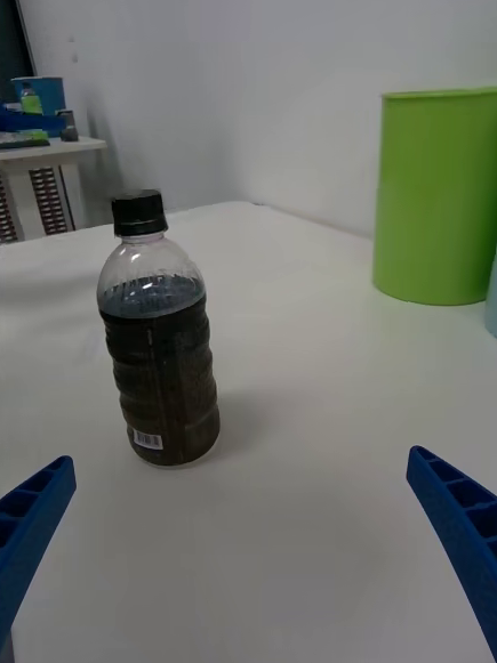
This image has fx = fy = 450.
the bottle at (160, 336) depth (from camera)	11 inches
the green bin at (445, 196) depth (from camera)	18 inches
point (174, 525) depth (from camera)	11 inches
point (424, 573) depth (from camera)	9 inches
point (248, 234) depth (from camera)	32 inches
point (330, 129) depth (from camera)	30 inches
